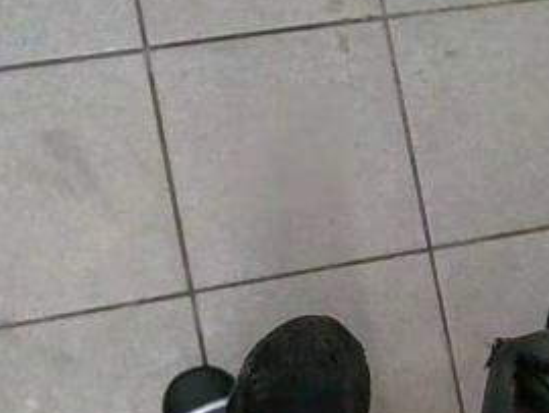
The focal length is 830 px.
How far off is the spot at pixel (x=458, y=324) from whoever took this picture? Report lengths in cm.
about 63.5 cm

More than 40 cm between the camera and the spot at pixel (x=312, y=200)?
yes

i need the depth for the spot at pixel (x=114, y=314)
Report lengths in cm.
about 62.4 cm

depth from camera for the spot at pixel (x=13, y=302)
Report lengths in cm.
about 62.4 cm

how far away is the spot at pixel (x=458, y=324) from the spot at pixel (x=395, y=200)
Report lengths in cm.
about 10.9 cm

